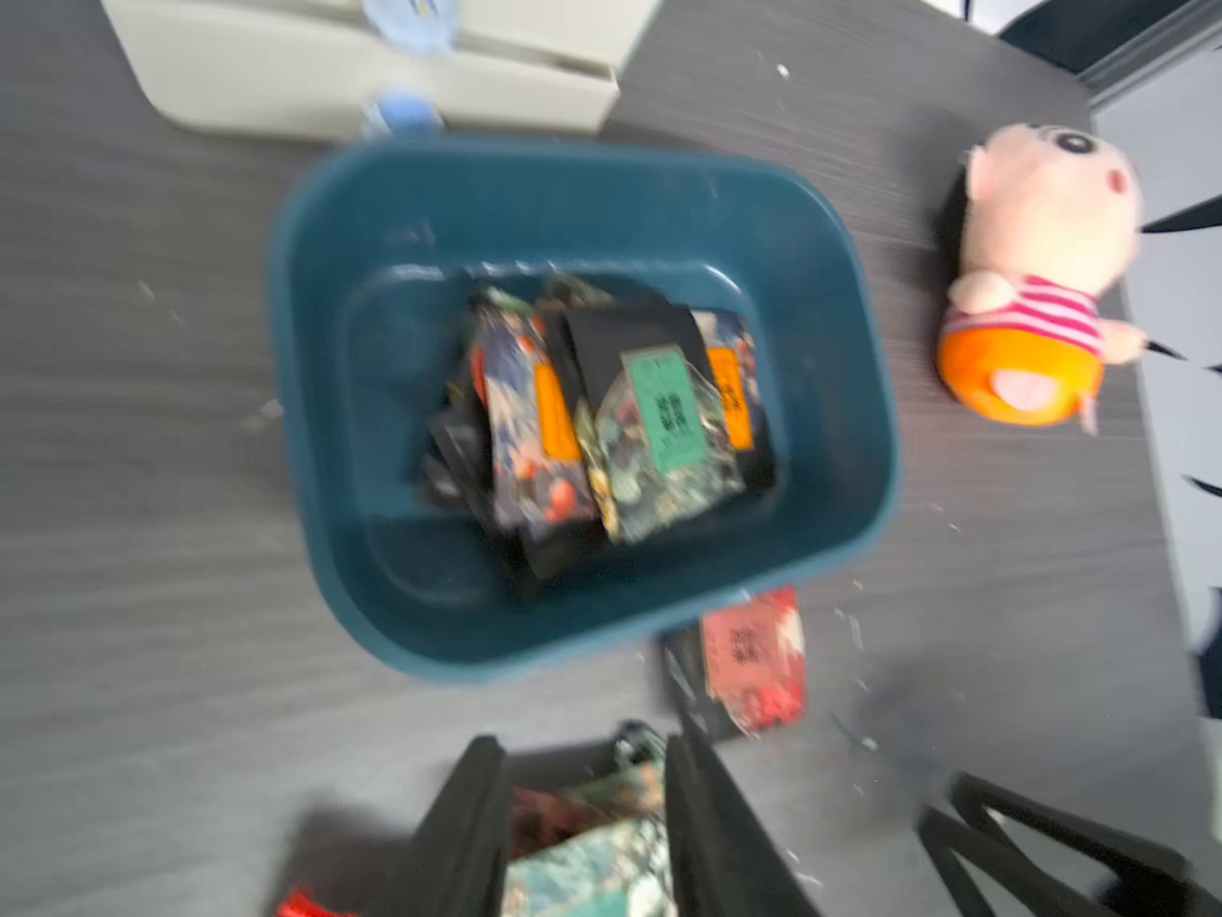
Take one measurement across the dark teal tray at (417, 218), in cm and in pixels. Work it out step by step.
Physical size ≈ 16.5 cm
Edges: (531, 141), (632, 637)
Size in the image = √((632 − 531)² + (637 − 141)²) = 506 px
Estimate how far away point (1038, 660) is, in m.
0.364
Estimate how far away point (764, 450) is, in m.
0.284
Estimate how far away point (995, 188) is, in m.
0.329
